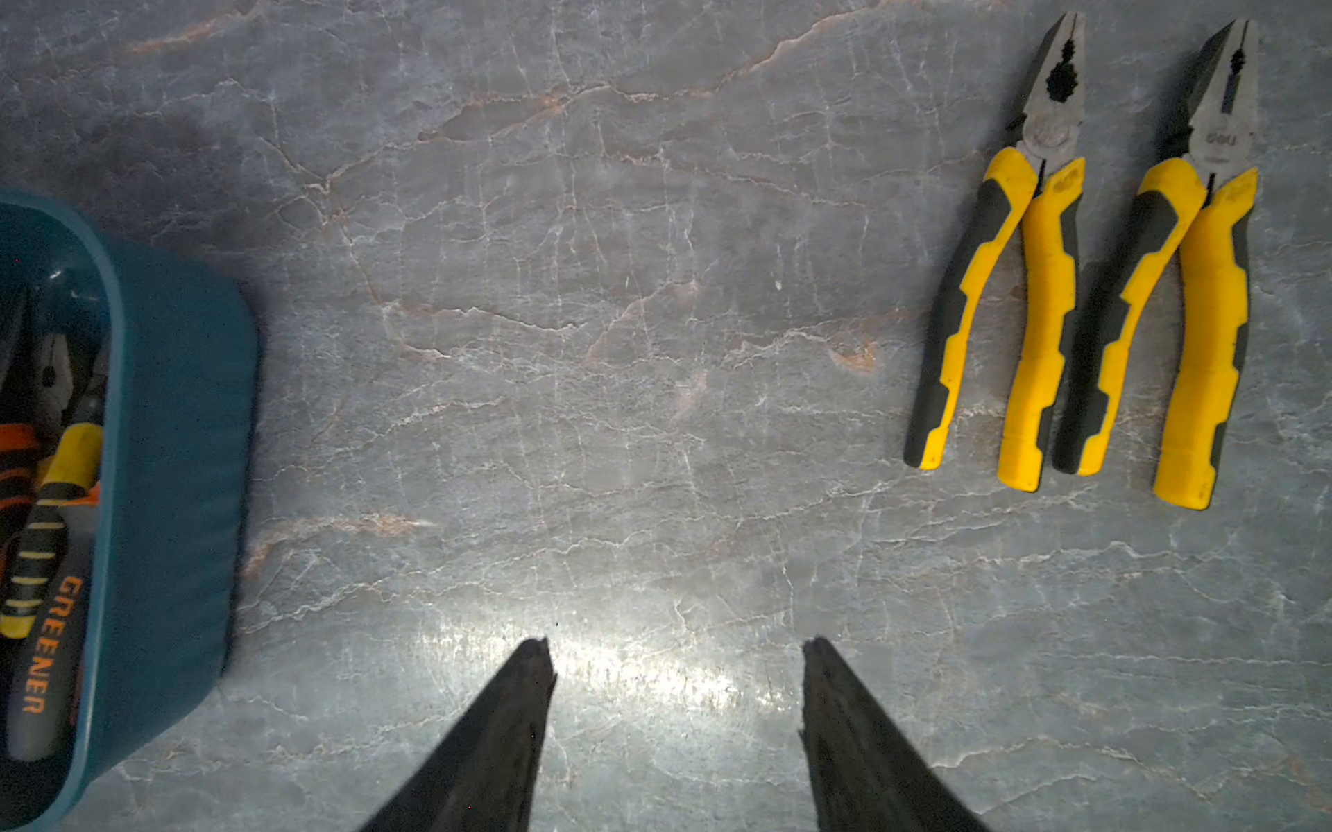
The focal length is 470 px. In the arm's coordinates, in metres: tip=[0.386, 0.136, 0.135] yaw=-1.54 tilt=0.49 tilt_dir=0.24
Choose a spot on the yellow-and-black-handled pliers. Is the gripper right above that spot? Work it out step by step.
Yellow-and-black-handled pliers: at (1195, 195)
Going straight down, the gripper lands at: (701, 524)
Offset right in the picture ≈ 0.189 m
Offset up in the picture ≈ 0.128 m
Picture right, in the arm's axes = (cos(yaw), sin(yaw)) = (cos(-1.54), sin(-1.54)) = (0.031, -1.000)
Picture up, in the arm's axes = (-sin(yaw), cos(yaw)) = (1.000, 0.031)
Move = offset right × picture right + offset up × picture up = 0.189 × (0.031, -1.000) + 0.128 × (1.000, 0.031) = (0.134, -0.185) m
Goal = tip + move = (0.386, 0.136) + (0.134, -0.185) = (0.520, -0.049) m
Length of the move = √(0.134² + (-0.185)²) = 0.228 m
Lined up (within 0.02 m)? 0.228 ≥ 0.02, so no
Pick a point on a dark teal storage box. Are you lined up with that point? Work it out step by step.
Dark teal storage box: at (177, 319)
Going straight down, the gripper lands at: (701, 524)
Offset right in the picture ≈ -0.219 m
Offset up in the picture ≈ 0.083 m
Picture right, in the arm's axes = (cos(yaw), sin(yaw)) = (cos(-1.54), sin(-1.54)) = (0.031, -1.000)
Picture up, in the arm's axes = (-sin(yaw), cos(yaw)) = (1.000, 0.031)
Move = offset right × picture right + offset up × picture up = -0.219 × (0.031, -1.000) + 0.083 × (1.000, 0.031) = (0.076, 0.222) m
Goal = tip + move = (0.386, 0.136) + (0.076, 0.222) = (0.462, 0.358) m
Length of the move = √(0.076² + 0.222²) = 0.235 m
Lined up (within 0.02 m)? 0.235 ≥ 0.02, so no
